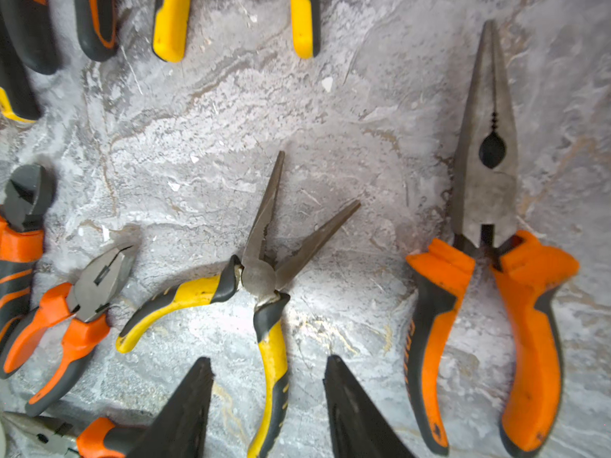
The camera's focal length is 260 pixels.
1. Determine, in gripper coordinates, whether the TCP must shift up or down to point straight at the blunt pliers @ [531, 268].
Up.
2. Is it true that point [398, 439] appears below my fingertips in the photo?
Yes.
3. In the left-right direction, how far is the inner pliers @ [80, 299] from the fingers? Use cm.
Left 11.7 cm.
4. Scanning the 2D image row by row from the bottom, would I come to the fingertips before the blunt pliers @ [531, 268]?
Yes.
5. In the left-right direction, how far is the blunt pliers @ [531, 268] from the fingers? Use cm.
Right 9.7 cm.
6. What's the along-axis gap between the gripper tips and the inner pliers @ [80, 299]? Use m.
Roughly 0.058 m.
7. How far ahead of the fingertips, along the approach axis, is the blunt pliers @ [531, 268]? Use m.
Roughly 0.018 m.
